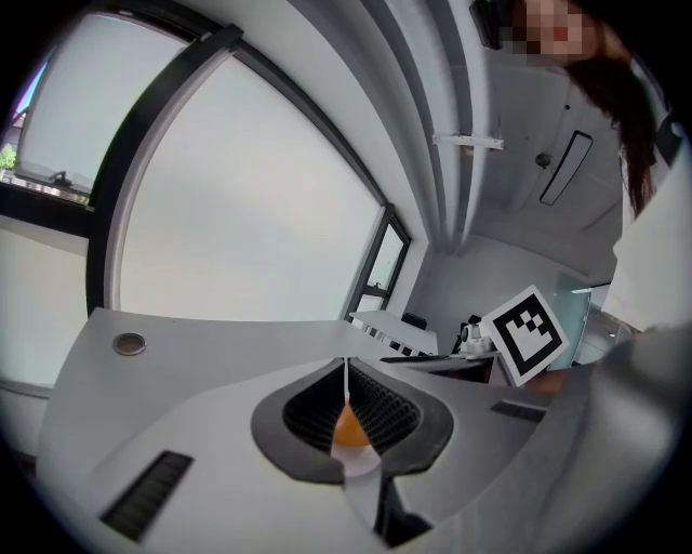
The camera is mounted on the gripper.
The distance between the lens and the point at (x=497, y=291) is 2201 mm.
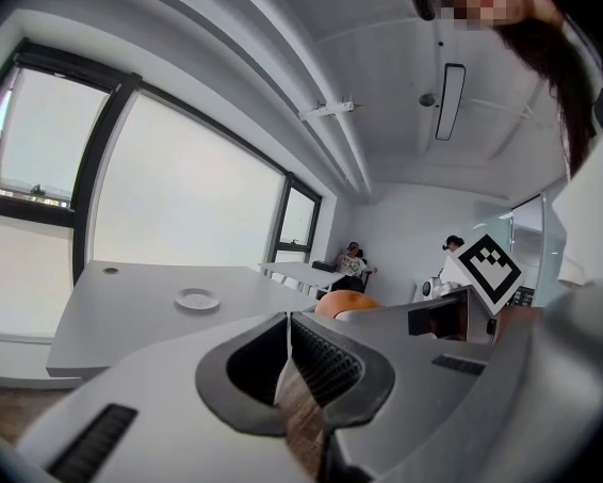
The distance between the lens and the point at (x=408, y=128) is 2194 mm.
